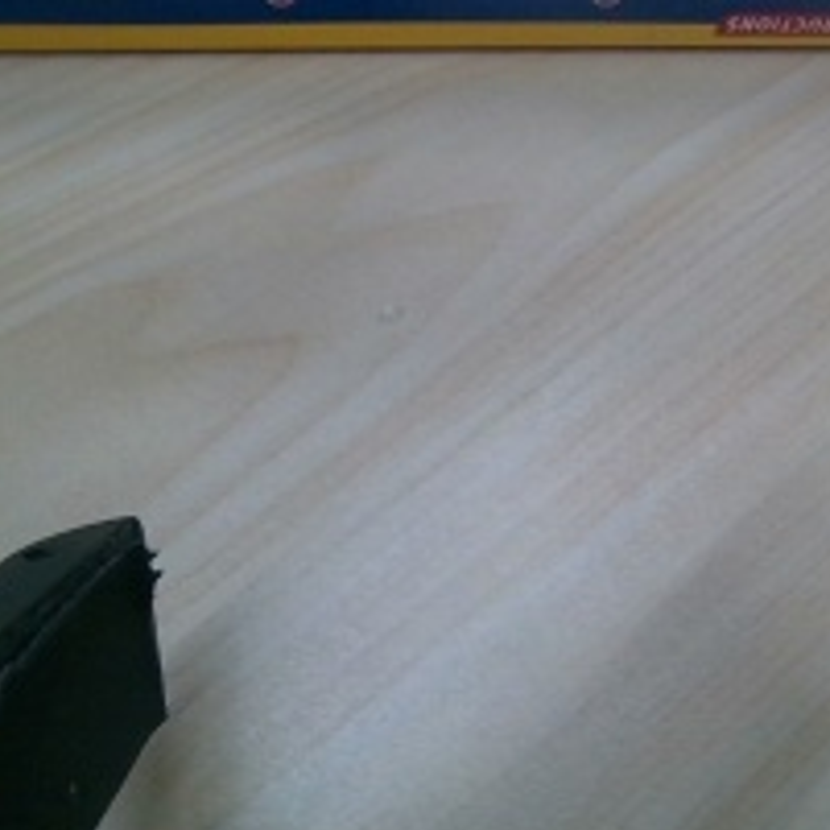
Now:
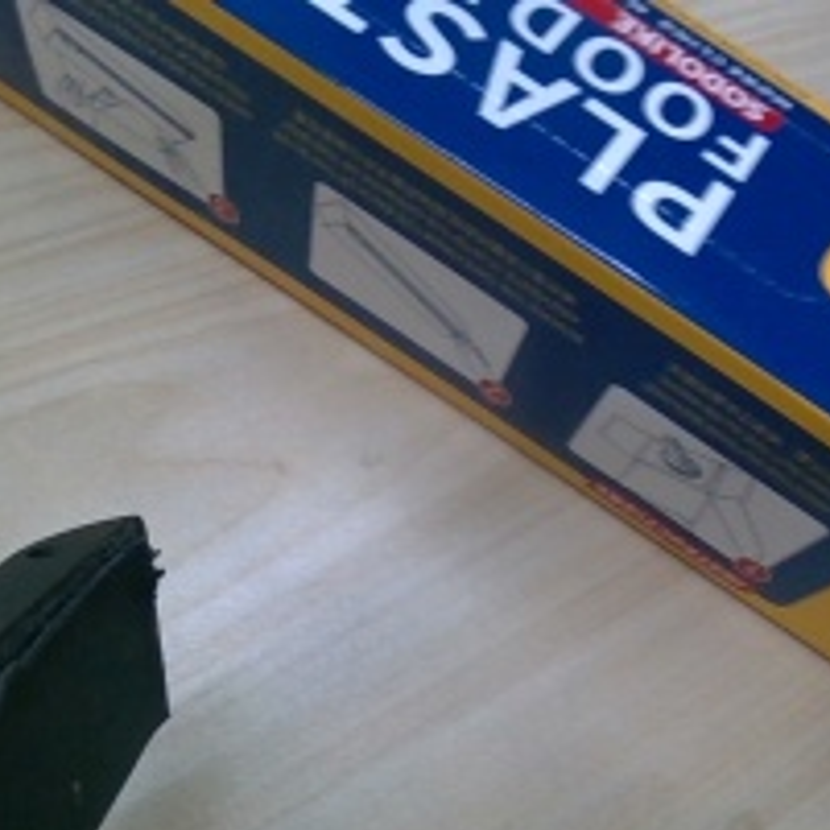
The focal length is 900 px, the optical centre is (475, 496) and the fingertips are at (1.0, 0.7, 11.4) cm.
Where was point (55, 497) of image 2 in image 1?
[52, 413]
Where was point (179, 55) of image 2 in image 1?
out of view
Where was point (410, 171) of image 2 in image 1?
out of view
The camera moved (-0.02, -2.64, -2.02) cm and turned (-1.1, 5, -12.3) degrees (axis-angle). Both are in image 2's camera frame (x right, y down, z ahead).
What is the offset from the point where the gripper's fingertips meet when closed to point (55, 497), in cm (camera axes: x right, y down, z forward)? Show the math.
Same point in image 1: (52, 413)
Lens distortion: small
Without the rotation = (52, 413) rotated by (1.1, -5, 12.3) degrees = (-18, 290)
Disparity in y = 290 - 497 = -207 px
Pixels from centre = 290 - 496 = -206 px
Depth = (focal length * move down - pixels from centre * move ahead) / disparity = (900 * (-2.64) - (-206) * (-2.02)) / (-207) = (-2376 - 416.12) / (-207) = -2792.12 / (-207) = 13.5 cm
Right of the camera = (x - centre x) * depth / focal length = (55 - 475) * 13.5 / 900 = -6.3 cm
Down from the camera = (y - centre y) * depth / focal length = (497 - 496) * 13.5 / 900 = 0.0 cm
Offset = (right, down, depth) - fingertips = (-6.3, 0.0, 13.5) - (1.0, 0.7, 11.4) = (-7.3, -0.7, 2.1) cm
If I closed now, would that point be between the fingertips? no
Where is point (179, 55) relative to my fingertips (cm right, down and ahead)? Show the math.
Same point in image 1: out of view, so can't triangulate
Depth by eye ~ 12.6 cm
Right of the camera = (x - centre x) * depth / focal length = (179 - 475) * 12.6 / 900 = -4.1 cm
Down from the camera = (y - centre y) * depth / focal length = (55 - 496) * 12.6 / 900 = -6.2 cm
Offset = (right, down, depth) - fingertips = (-4.1, -6.2, 12.6) - (1.0, 0.7, 11.4) = (-5.1, -6.9, 1.2) cm
If I closed now, would that point be between the fingertips? no
